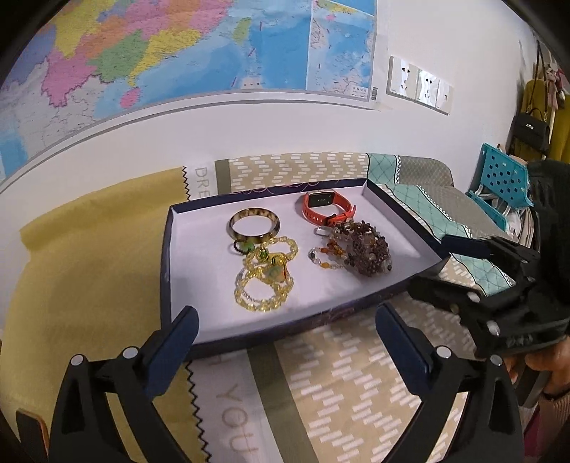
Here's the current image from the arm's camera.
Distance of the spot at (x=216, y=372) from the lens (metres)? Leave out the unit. 0.14
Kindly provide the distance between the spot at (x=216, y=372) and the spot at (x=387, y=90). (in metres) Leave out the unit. 0.52
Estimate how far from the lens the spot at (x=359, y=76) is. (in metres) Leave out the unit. 0.29
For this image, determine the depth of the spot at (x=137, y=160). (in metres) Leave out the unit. 0.27
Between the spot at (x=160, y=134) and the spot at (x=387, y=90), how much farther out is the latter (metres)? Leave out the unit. 0.06
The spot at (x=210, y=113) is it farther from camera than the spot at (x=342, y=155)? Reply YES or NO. NO
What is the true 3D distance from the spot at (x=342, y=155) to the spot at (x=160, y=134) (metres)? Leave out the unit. 0.32
